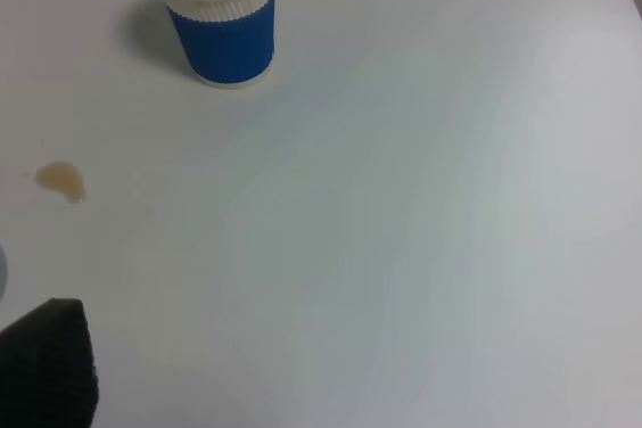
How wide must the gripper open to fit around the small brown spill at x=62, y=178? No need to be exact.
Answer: Probably around 2 cm.
